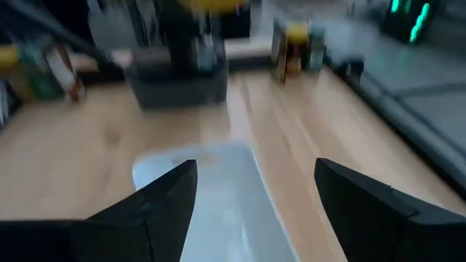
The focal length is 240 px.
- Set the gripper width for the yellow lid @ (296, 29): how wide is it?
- 4.9 cm
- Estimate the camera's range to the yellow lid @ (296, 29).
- 50.6 cm
